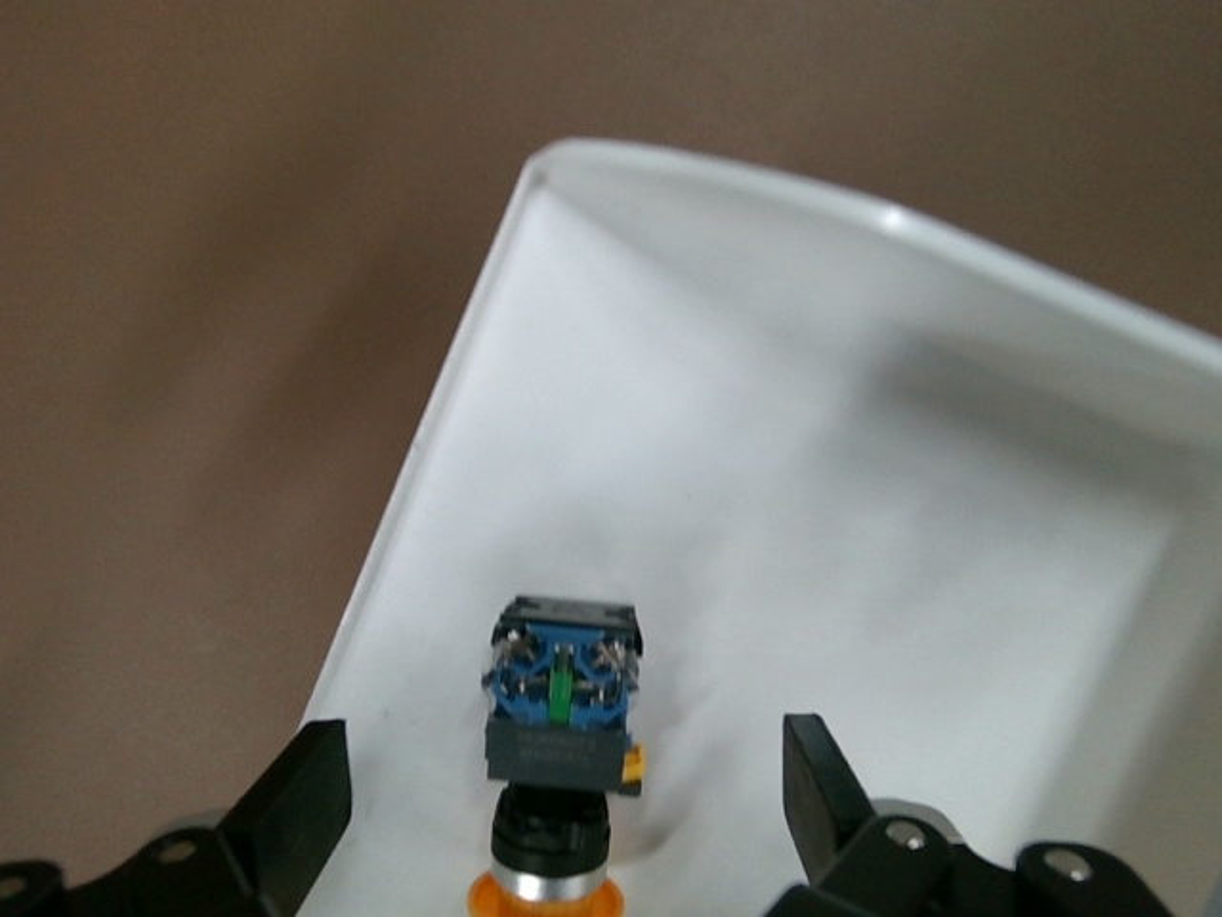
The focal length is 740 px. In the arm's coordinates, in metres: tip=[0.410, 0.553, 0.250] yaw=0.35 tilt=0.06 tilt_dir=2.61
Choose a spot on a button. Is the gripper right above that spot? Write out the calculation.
Button: pixel (558, 698)
Going straight down, the gripper lands at: (575, 691)
Offset right in the image: about -0.004 m
Offset up in the image: about -0.002 m
Image right, in the arm's axes = (cos(yaw), sin(yaw)) = (cos(0.35), sin(0.35)) = (0.939, 0.343)
Image up, in the arm's axes = (-sin(yaw), cos(yaw)) = (-0.343, 0.939)
Move = offset right * image right + offset up * image up = -0.004 * (0.939, 0.343) + (-0.002) * (-0.343, 0.939) = (-0.003, -0.003) m
Goal = tip + move = (0.410, 0.553) + (-0.003, -0.003) = (0.407, 0.550) m
Distance to move = sqrt((-0.003)^2 + (-0.003)^2) = 0.004 m
Lined up (within 0.02 m)? 0.004 < 0.02, so yes
